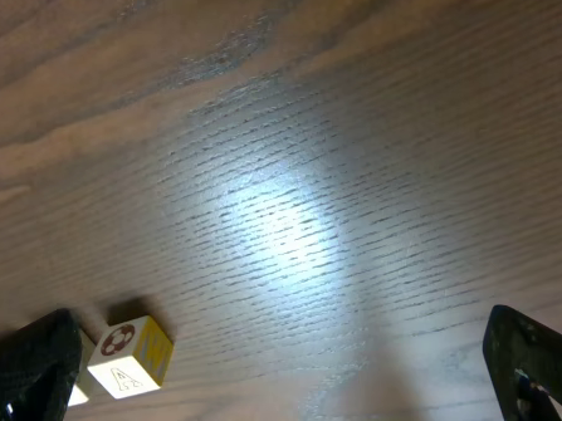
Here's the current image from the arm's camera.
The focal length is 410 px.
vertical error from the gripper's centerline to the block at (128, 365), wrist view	10.2 centimeters down
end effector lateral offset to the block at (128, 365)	7.8 centimeters to the left
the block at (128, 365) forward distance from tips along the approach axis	8.6 centimeters
